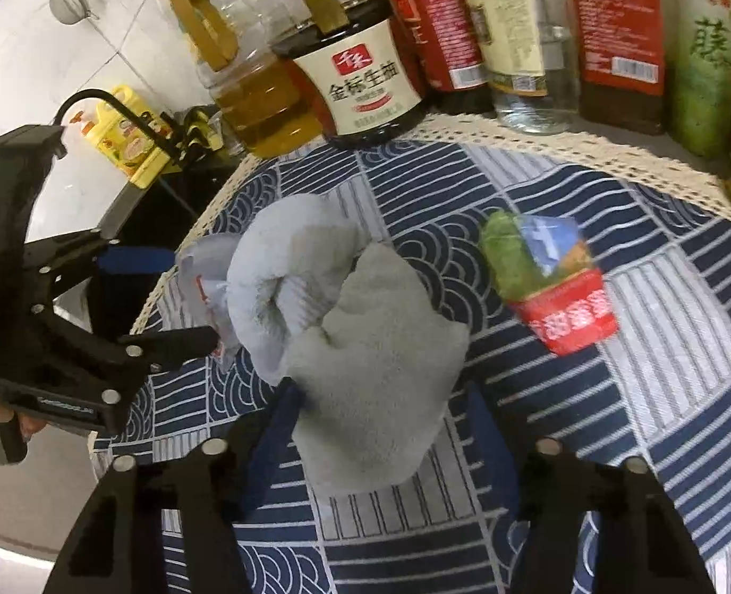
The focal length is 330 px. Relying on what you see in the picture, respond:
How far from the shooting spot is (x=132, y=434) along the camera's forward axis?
21.2 cm

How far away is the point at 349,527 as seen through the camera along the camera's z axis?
0.395 feet

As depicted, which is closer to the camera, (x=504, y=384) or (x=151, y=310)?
(x=504, y=384)

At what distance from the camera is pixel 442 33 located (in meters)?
0.164

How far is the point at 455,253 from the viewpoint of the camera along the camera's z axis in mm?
167

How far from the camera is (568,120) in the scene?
166mm

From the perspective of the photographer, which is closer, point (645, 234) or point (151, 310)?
point (645, 234)

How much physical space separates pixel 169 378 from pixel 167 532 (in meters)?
0.123

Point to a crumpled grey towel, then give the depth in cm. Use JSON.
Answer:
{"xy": [361, 333], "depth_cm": 12.2}

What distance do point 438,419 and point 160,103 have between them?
32.58 inches

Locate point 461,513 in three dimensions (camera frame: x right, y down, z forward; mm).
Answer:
(38, 87, 106)

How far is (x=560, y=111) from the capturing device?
15.9 cm

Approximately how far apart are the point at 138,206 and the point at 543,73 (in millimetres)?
737

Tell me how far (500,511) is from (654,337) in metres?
0.101

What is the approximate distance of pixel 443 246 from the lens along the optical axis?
0.172 meters

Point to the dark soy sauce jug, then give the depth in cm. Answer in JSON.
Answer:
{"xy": [366, 83], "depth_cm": 19.7}

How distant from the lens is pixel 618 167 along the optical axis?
144 millimetres

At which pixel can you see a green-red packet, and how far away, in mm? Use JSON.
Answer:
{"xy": [547, 280], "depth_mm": 117}

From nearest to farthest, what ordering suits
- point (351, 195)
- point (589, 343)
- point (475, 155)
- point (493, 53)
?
point (589, 343) < point (493, 53) < point (475, 155) < point (351, 195)

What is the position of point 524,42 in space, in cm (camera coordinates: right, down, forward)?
(8.7, -14.4, 12.5)
